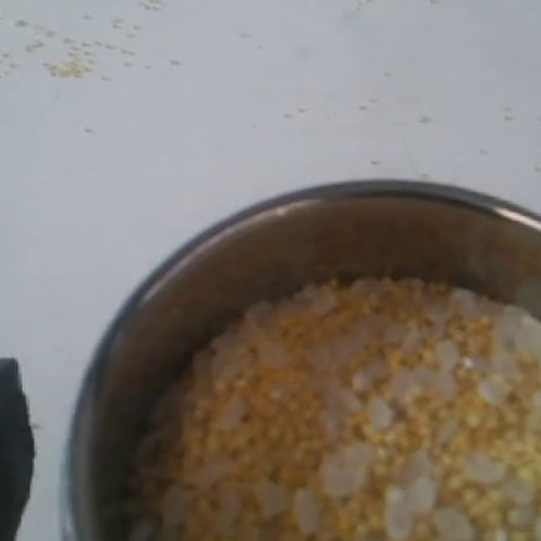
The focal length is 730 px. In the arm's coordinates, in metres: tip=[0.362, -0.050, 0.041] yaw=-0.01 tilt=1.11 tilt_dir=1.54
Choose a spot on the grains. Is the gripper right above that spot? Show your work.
Grains: at (421, 456)
Where the gripper would land: (309, 410)
Offset right in the image: about 0.010 m
Offset up in the image: about -0.022 m
Image right, in the arm's axes = (cos(yaw), sin(yaw)) = (cos(-0.01), sin(-0.01)) = (1.000, -0.010)
Image up, in the arm's axes = (-sin(yaw), cos(yaw)) = (0.010, 1.000)
Move = offset right * image right + offset up * image up = 0.010 * (1.000, -0.010) + (-0.022) * (0.010, 1.000) = (0.010, -0.022) m
Goal = tip + move = (0.362, -0.050) + (0.010, -0.022) = (0.372, -0.072) m
Distance to move = sqrt(0.010^2 + (-0.022)^2) = 0.024 m
Lined up (within 0.02 m)? 0.024 >= 0.02, so no
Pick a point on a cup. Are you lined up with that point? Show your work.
Cup: at (273, 225)
Where the gripper would land: (309, 410)
Offset right in the image: about -0.007 m
Offset up in the image: about 0.004 m
Image right, in the arm's axes = (cos(yaw), sin(yaw)) = (cos(-0.01), sin(-0.01)) = (1.000, -0.010)
Image up, in the arm's axes = (-sin(yaw), cos(yaw)) = (0.010, 1.000)
Move = offset right * image right + offset up * image up = -0.007 * (1.000, -0.010) + 0.004 * (0.010, 1.000) = (-0.007, 0.004) m
Goal = tip + move = (0.362, -0.050) + (-0.007, 0.004) = (0.355, -0.046) m
Distance to move = sqrt((-0.007)^2 + 0.004^2) = 0.008 m
Lined up (within 0.02 m)? 0.008 < 0.02, so yes
